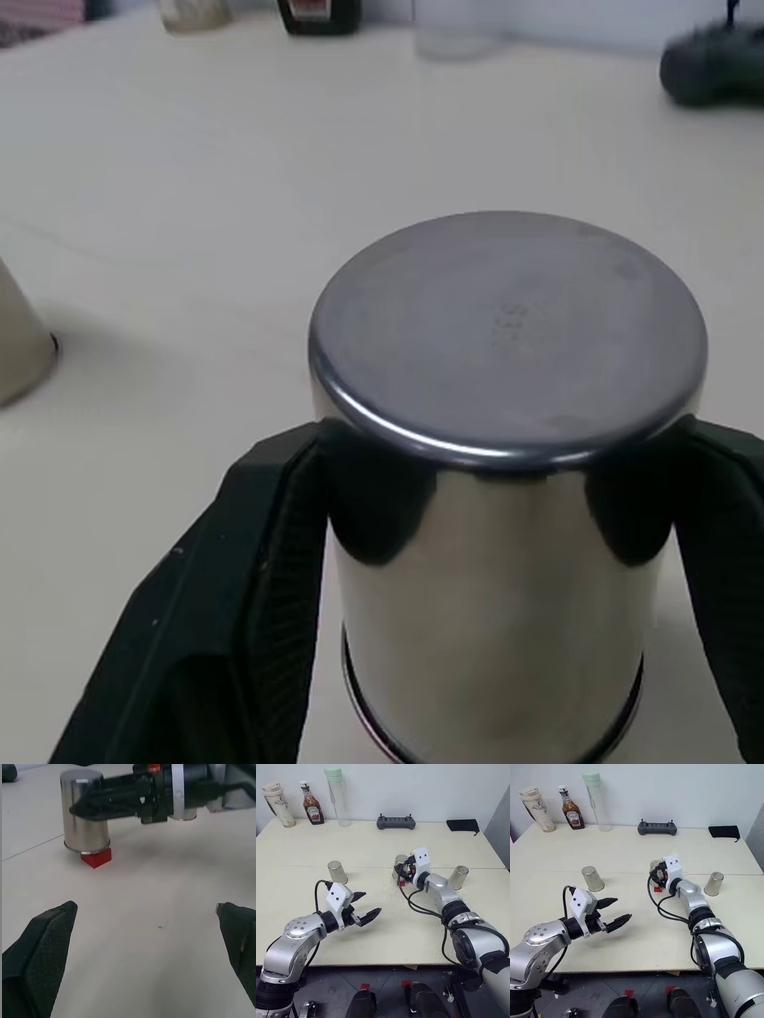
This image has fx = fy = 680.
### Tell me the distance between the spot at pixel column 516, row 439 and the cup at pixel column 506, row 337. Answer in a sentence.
The spot at pixel column 516, row 439 and the cup at pixel column 506, row 337 are 0.7 inches apart.

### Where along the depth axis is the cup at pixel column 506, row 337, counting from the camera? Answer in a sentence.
The cup at pixel column 506, row 337 lies at roughly 3.4 inches from the camera.

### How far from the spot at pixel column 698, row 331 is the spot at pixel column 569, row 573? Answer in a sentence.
Going straight from the spot at pixel column 569, row 573 to the spot at pixel column 698, row 331 covers 1.3 inches.

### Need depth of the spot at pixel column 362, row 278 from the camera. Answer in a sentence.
The spot at pixel column 362, row 278 sits 3.8 inches from the camera.

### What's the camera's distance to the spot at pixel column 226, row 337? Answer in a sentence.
In this image, the depth of the spot at pixel column 226, row 337 is roughly 11.4 inches.

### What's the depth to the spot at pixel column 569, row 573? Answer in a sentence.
The spot at pixel column 569, row 573 is at a depth of 3.1 inches.

